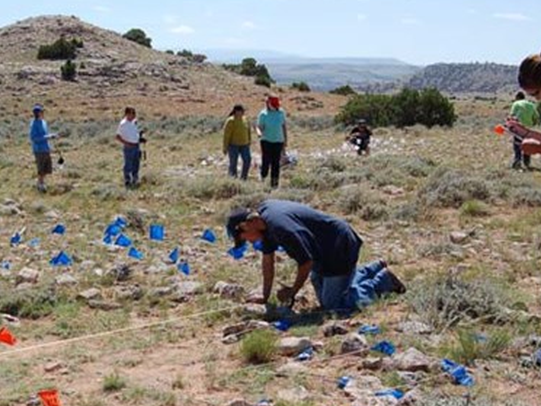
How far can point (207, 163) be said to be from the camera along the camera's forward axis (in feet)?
63.8

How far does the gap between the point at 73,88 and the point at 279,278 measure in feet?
143

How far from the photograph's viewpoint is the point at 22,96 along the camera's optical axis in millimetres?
46961

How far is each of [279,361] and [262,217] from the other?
1313 mm

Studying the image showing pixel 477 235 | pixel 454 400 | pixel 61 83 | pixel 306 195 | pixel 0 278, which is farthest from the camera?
pixel 61 83

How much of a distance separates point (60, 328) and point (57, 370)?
115 cm

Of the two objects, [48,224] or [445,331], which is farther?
[48,224]

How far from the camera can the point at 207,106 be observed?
147 feet

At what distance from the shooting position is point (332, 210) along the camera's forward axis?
40.8ft

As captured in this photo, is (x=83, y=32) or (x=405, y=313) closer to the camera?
(x=405, y=313)

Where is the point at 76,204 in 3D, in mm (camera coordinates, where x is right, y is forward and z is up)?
(-3233, 13564, -22)

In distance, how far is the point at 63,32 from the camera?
65150 mm

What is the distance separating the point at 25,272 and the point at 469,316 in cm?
450

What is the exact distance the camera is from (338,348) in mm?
5999

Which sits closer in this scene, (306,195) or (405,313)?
(405,313)

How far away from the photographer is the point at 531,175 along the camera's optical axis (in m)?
14.9

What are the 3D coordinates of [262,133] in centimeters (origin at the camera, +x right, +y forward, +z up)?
(-14, 1435, 121)

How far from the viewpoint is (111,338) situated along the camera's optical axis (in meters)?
6.73

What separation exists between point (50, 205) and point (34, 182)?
293 centimetres

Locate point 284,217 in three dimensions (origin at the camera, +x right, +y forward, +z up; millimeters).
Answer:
(109, 6636, -117)

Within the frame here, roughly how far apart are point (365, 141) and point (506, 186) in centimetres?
698

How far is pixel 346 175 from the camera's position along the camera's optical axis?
15015 millimetres

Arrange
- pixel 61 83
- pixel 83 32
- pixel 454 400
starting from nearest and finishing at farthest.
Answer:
1. pixel 454 400
2. pixel 61 83
3. pixel 83 32
